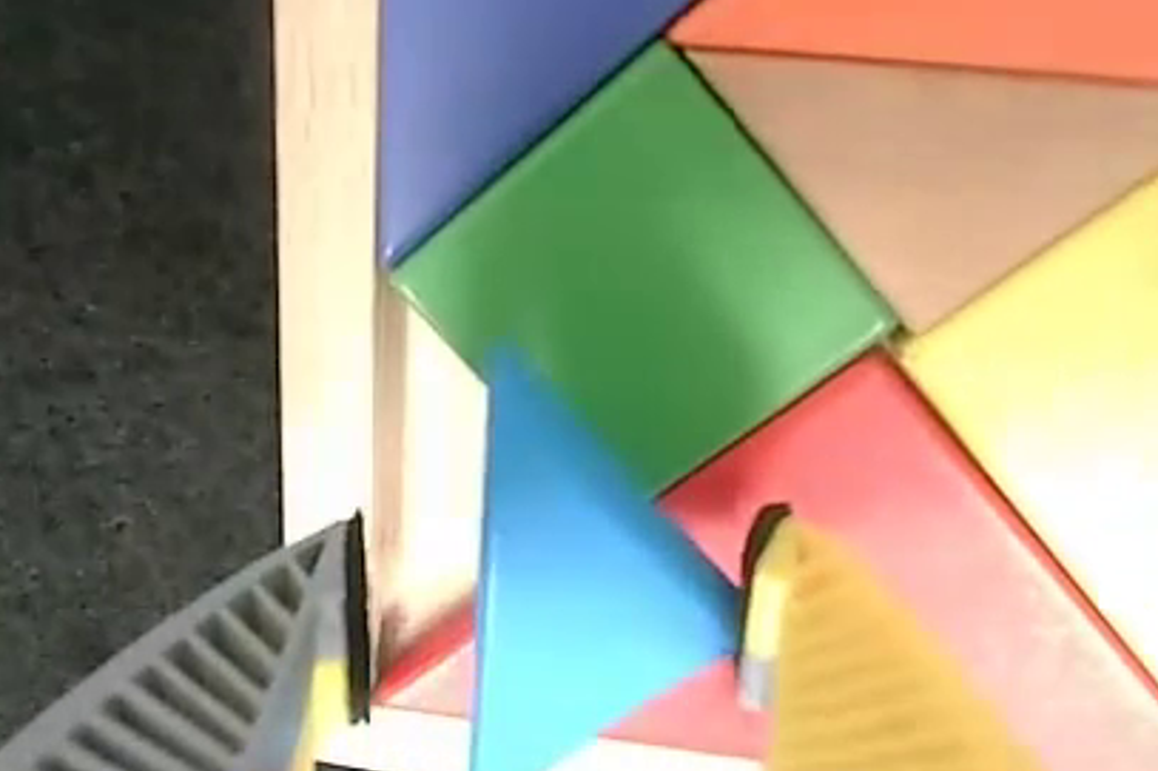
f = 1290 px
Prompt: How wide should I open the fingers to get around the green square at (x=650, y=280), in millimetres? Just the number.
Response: 30

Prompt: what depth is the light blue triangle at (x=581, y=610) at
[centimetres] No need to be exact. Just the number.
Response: 12

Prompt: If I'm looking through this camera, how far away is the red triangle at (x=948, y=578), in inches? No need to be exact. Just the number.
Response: 5

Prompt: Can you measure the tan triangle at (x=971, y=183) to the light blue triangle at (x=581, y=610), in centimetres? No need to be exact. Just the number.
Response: 5

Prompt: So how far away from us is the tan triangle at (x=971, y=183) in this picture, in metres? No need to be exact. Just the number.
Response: 0.12

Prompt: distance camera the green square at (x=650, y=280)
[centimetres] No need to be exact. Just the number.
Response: 13

